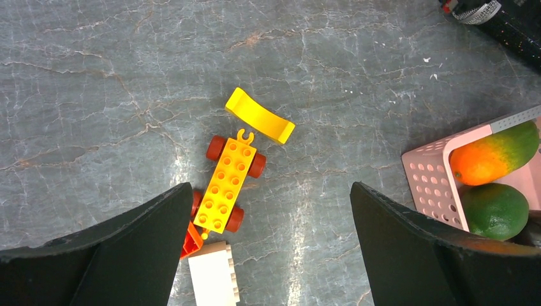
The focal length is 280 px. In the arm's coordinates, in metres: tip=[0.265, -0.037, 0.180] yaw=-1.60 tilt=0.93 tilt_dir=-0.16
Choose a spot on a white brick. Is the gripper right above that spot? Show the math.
White brick: at (213, 277)
Going straight down, the gripper lands at: (247, 176)
Offset right in the image ≈ -0.036 m
Offset up in the image ≈ -0.101 m
Image right, in the arm's axes = (cos(yaw), sin(yaw)) = (cos(-1.60), sin(-1.60)) = (-0.029, -1.000)
Image up, in the arm's axes = (-sin(yaw), cos(yaw)) = (1.000, -0.029)
Move = offset right × image right + offset up × image up = -0.036 × (-0.029, -1.000) + (-0.101) × (1.000, -0.029) = (-0.100, 0.039) m
New position = tip + move = (0.265, -0.037) + (-0.100, 0.039) = (0.165, 0.002) m
Length of the move = √((-0.100)² + 0.039²) = 0.107 m
Lined up (within 0.02 m)? 0.107 ≥ 0.02, so no
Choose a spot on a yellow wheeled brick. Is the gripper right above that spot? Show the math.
Yellow wheeled brick: at (230, 179)
Going straight down, the gripper lands at: (247, 176)
Offset right in the image ≈ -0.019 m
Offset up in the image ≈ -0.003 m
Image right, in the arm's axes = (cos(yaw), sin(yaw)) = (cos(-1.60), sin(-1.60)) = (-0.029, -1.000)
Image up, in the arm's axes = (-sin(yaw), cos(yaw)) = (1.000, -0.029)
Move = offset right × image right + offset up × image up = -0.019 × (-0.029, -1.000) + (-0.003) × (1.000, -0.029) = (-0.002, 0.019) m
New position = tip + move = (0.265, -0.037) + (-0.002, 0.019) = (0.263, -0.018) m
Length of the move = √((-0.002)² + 0.019²) = 0.019 m
Lined up (within 0.02 m)? 0.019 < 0.02, so yes
